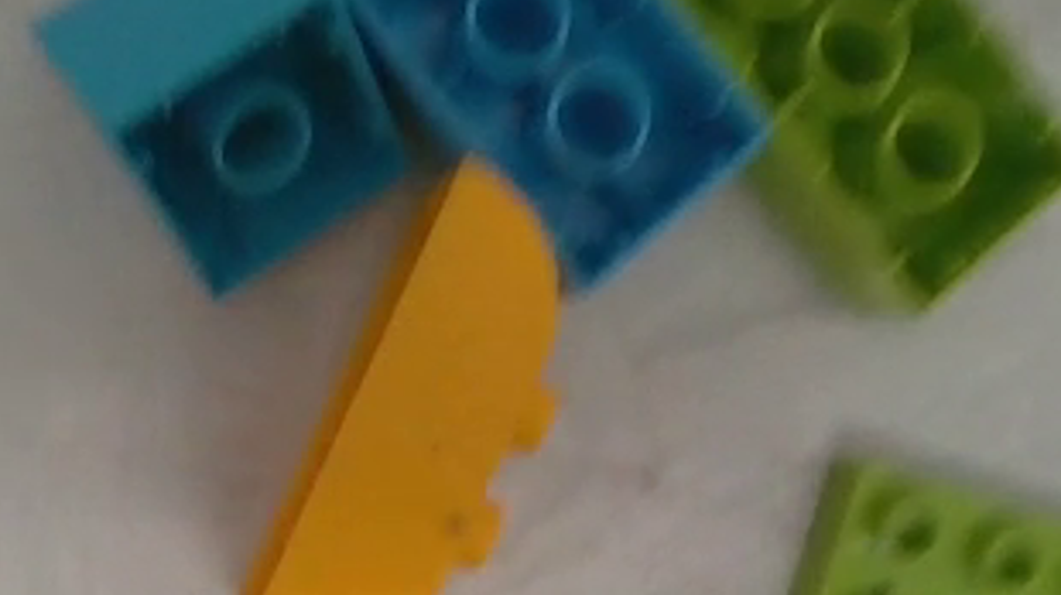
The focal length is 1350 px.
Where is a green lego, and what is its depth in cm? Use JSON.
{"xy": [918, 145], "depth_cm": 17.6}
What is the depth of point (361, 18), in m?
0.161
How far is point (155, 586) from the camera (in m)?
0.189
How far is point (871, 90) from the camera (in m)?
0.172
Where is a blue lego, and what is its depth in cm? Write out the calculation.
Position in the image: (213, 59)
Endpoints: (129, 162), (346, 12)
Size in pixels = √((346 − 129)² + (162 − 12)²) = 264 px
True size ≈ 3.2 cm
Distance from the camera = focal length × true size / size in pixels = 1350 × 3.2 / 264 = 16.4 cm
